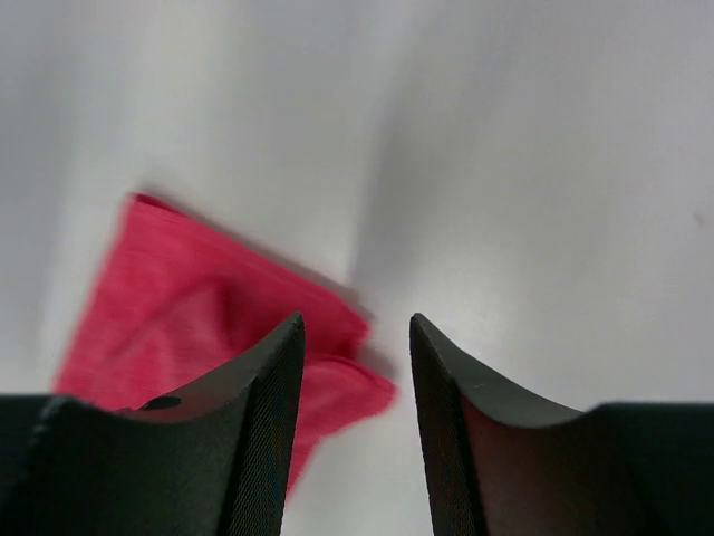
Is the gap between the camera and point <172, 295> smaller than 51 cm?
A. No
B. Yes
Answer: B
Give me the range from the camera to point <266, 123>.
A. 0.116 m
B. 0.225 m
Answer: B
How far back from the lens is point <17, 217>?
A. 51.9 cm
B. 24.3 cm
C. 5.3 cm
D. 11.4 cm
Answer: B
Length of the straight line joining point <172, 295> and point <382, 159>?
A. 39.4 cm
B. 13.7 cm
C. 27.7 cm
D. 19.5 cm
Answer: B
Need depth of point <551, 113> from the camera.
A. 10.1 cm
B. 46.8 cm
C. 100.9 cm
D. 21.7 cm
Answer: D
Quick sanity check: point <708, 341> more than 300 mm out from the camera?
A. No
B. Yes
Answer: A
